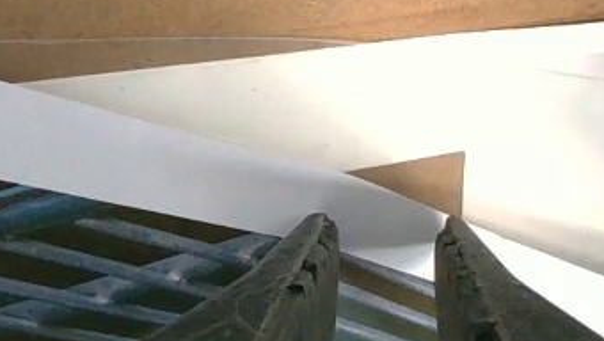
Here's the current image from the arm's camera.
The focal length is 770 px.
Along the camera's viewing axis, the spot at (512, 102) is 6.1 inches out.
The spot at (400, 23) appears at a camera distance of 5.5 inches.
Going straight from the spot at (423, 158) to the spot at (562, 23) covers 1.6 inches.
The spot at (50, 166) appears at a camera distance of 5.0 inches.
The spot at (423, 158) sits 6.0 inches from the camera.
